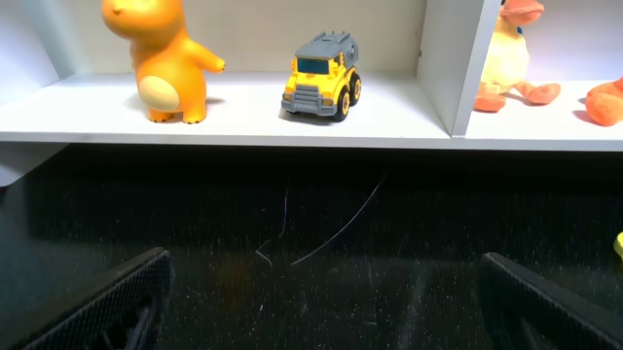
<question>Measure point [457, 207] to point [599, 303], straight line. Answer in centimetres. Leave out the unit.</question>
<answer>13.9</answer>
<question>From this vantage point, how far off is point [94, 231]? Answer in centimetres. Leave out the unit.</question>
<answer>34.0</answer>
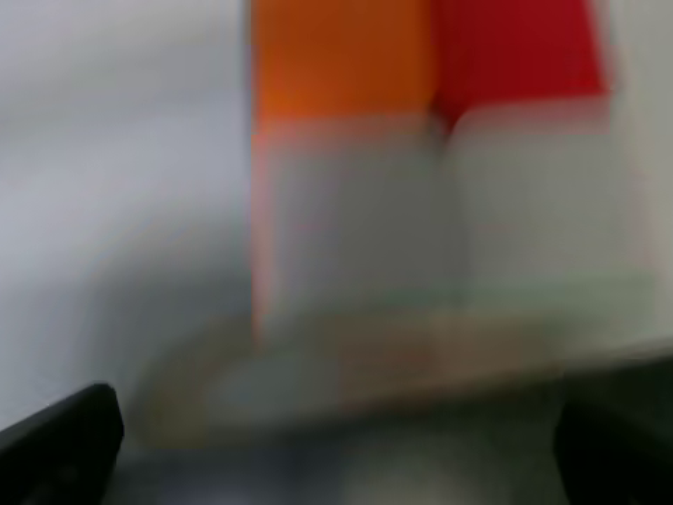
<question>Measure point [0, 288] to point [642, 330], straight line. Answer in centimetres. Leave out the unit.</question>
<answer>16.2</answer>
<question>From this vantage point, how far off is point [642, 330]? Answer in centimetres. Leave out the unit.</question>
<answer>11.7</answer>
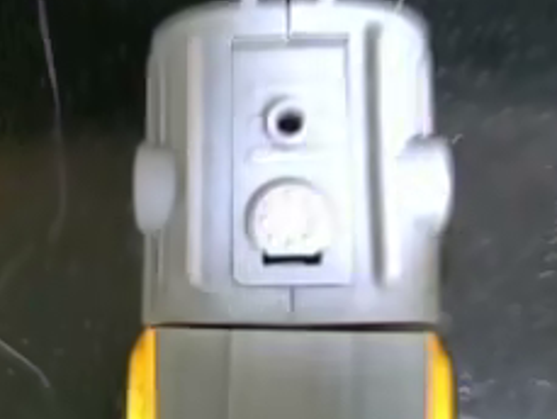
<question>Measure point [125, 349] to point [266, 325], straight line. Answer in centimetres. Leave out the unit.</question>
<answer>7.8</answer>
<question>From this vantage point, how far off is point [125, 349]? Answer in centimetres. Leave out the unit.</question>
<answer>18.0</answer>
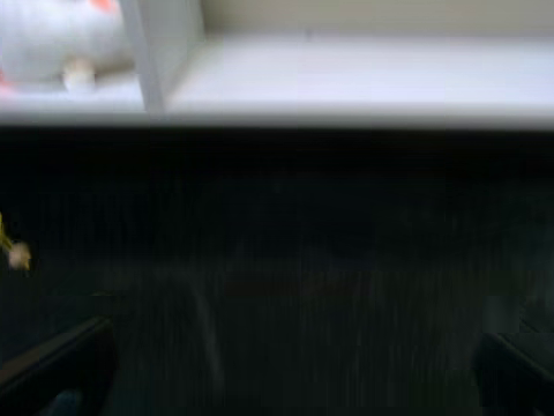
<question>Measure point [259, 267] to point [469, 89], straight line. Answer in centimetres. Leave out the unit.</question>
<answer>21.7</answer>
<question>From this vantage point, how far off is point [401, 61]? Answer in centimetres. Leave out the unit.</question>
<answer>33.4</answer>
